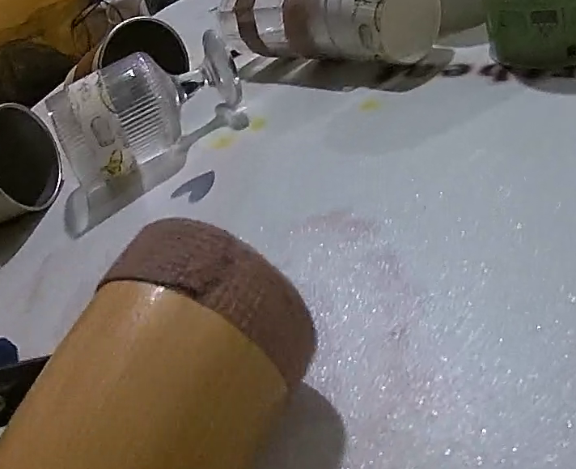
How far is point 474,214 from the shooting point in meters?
0.253

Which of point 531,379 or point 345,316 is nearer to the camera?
point 531,379

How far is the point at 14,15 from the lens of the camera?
4.105 ft

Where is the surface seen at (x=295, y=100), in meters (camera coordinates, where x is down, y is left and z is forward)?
(-0.092, -0.003, 0.413)

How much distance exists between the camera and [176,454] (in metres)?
0.145

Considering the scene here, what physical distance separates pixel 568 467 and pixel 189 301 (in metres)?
0.118

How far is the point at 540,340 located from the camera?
0.189 metres

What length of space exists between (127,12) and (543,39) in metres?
1.185

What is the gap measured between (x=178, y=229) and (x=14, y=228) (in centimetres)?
31.1

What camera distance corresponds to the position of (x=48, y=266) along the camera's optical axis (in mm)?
361

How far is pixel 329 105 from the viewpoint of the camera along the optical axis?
15.19 inches

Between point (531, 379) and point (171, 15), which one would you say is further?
point (171, 15)

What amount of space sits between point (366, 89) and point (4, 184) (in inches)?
11.14

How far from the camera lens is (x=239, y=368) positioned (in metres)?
0.159

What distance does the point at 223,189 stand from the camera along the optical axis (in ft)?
1.138

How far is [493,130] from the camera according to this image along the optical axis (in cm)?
30.2

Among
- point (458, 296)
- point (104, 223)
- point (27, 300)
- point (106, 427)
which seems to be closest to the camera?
point (106, 427)

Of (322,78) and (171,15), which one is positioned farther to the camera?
(171,15)

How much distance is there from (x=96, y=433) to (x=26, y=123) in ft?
1.185

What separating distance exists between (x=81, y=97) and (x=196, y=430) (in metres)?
0.283

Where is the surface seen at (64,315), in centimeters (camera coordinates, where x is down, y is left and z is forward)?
(3.8, 12.3, 31.0)

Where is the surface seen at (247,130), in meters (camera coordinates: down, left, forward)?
(-0.069, 0.029, 0.399)

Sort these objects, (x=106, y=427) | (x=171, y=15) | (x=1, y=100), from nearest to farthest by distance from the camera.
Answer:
(x=106, y=427), (x=171, y=15), (x=1, y=100)
